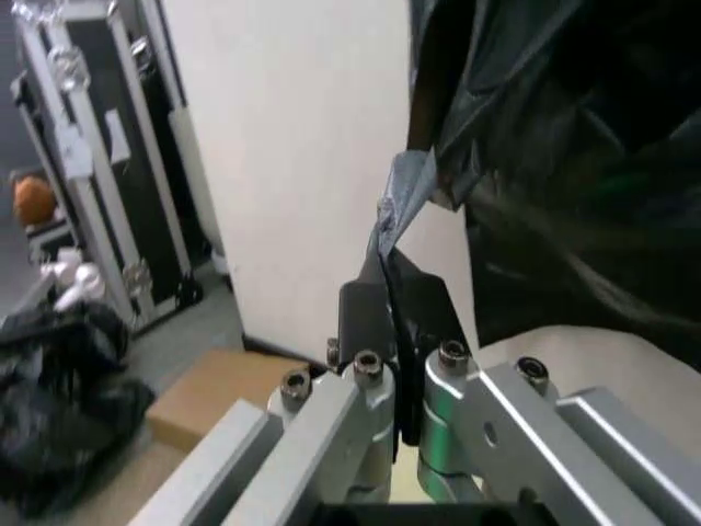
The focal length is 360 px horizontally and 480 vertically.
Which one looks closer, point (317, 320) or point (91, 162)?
point (317, 320)

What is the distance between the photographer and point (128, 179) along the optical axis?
43.58 inches

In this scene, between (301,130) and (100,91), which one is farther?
(100,91)

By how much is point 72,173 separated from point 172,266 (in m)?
0.344

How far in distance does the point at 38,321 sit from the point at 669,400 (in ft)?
3.852

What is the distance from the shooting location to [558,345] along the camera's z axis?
42.7cm

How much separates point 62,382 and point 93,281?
1.028 m

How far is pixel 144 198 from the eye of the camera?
3.749 ft

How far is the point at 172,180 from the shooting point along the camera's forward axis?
1.282 meters

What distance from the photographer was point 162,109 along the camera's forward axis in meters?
1.296

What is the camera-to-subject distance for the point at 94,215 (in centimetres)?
105.4

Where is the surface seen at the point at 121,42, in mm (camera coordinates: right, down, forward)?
(-664, -493, 1047)

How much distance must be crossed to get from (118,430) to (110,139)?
65.9 centimetres

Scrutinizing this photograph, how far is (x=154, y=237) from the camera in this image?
117.5 cm

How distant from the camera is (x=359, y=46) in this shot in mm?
479

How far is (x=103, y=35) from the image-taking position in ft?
3.342

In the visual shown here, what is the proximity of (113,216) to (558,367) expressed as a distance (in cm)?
119.7

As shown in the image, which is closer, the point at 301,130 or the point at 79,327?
the point at 301,130

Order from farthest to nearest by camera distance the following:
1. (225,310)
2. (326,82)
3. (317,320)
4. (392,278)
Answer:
(225,310)
(317,320)
(326,82)
(392,278)

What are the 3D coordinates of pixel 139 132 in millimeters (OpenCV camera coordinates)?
(-646, -311, 1112)

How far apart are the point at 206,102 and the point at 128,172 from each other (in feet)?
1.756

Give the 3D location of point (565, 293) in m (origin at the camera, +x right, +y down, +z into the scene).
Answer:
(0.234, 0.023, 0.374)

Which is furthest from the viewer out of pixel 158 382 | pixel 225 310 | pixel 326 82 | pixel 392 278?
pixel 225 310
